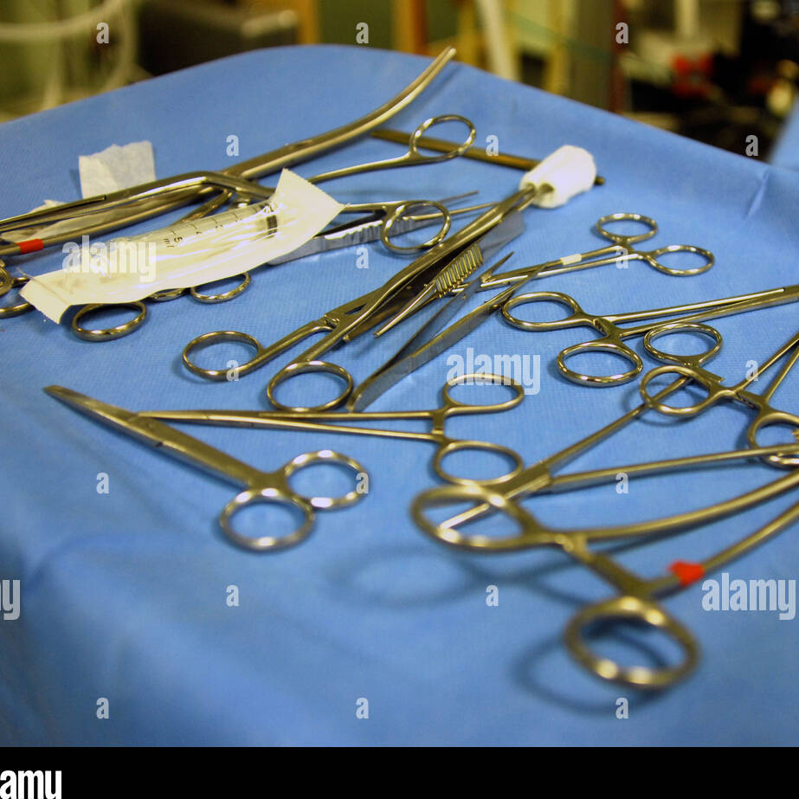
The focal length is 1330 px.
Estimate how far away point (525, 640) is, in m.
0.360
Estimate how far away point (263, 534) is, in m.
0.382
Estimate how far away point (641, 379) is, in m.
0.439
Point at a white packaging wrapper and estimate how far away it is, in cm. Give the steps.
Location: (185, 252)
Edges: (25, 299), (340, 205)
Span in the image = √((340 - 25)² + (299 - 205)²) = 329 px
Physical span ≈ 12.0 cm
Depth = focal length · physical span / span in the image = 1330 · 12.0 / 329 = 48.5 cm
